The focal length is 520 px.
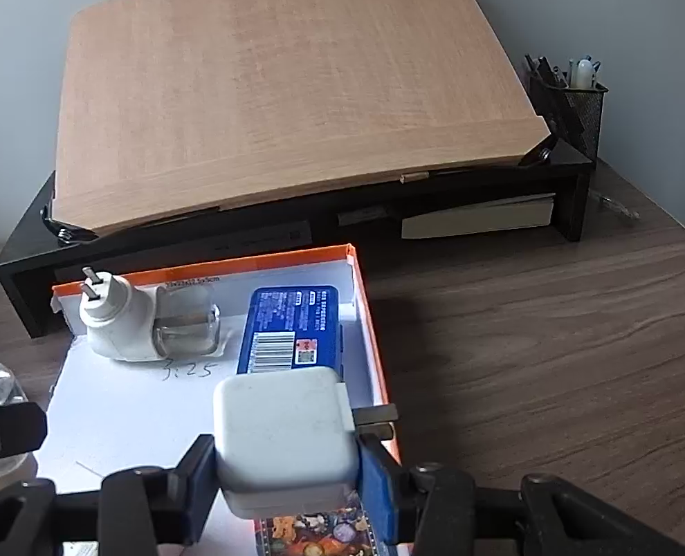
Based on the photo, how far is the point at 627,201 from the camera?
0.477m

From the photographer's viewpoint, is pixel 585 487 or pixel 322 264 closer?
pixel 585 487

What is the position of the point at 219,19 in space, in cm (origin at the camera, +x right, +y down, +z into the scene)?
(-10.3, -23.3, 41.1)

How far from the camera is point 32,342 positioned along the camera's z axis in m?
0.370

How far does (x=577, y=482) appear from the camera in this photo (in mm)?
243

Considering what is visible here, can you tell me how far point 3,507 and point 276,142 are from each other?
1.084ft

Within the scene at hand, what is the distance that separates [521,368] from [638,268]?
17.1cm

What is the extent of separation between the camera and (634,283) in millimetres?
375

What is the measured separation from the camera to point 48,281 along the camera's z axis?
38.6cm

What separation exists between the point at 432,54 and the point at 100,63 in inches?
11.27

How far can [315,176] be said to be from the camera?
13.41 inches

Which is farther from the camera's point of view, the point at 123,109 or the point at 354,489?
the point at 123,109

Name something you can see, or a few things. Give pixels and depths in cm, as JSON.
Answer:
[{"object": "card pack", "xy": [321, 550], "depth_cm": 20.4}, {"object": "white power adapter", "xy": [280, 447], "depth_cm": 12.4}]

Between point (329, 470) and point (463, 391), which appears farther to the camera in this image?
point (463, 391)

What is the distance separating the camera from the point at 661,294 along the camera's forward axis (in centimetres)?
36.1

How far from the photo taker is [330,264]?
0.354 metres

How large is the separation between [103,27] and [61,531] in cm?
47.5

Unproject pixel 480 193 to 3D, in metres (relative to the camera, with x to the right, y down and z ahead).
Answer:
(0.114, -0.070, 0.411)
